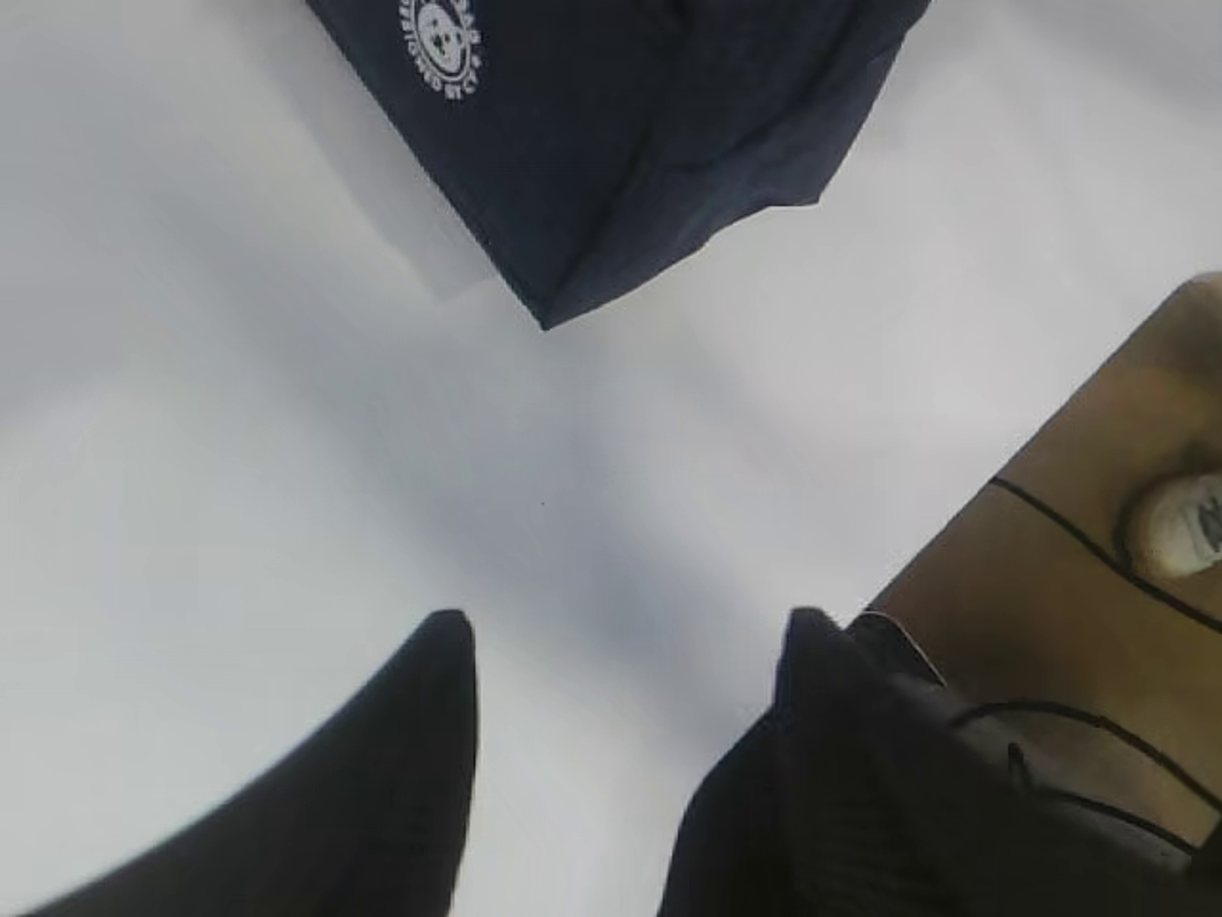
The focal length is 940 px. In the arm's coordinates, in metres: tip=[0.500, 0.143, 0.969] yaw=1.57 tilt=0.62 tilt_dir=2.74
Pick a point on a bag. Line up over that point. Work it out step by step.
Bag: pixel (736, 104)
Where the gripper would land: (447, 633)
Error right in the picture ≈ 0.053 m
Error up in the picture ≈ 0.135 m
Picture right, in the arm's axes = (cos(yaw), sin(yaw)) = (cos(1.57), sin(1.57)) = (0.001, 1.000)
Picture up, in the arm's axes = (-sin(yaw), cos(yaw)) = (-1.000, 0.001)
Move = error right · picture right + error up · picture up = 0.053 · (0.001, 1.000) + 0.135 · (-1.000, 0.001) = (-0.135, 0.053) m
Target = tip + move = (0.500, 0.143) + (-0.135, 0.053) = (0.365, 0.196) m
Length of the move = √((-0.135)² + 0.053²) = 0.145 m
Lined up to begin with (within 0.02 m)? 0.145 ≥ 0.02, so no
